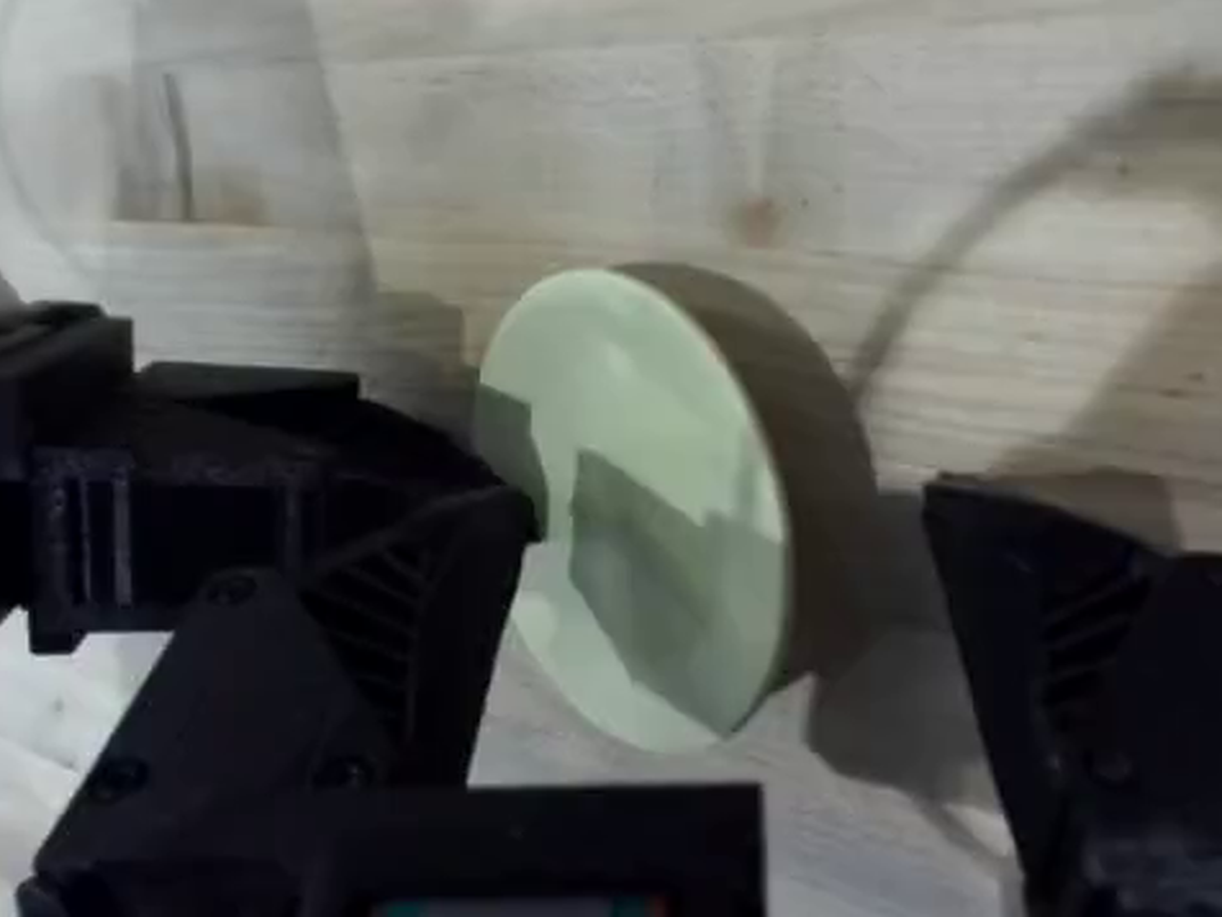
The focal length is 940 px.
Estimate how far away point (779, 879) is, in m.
0.245
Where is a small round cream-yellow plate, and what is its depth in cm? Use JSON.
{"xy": [617, 430], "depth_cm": 21.9}
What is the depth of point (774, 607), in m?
0.191
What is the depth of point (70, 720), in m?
0.392
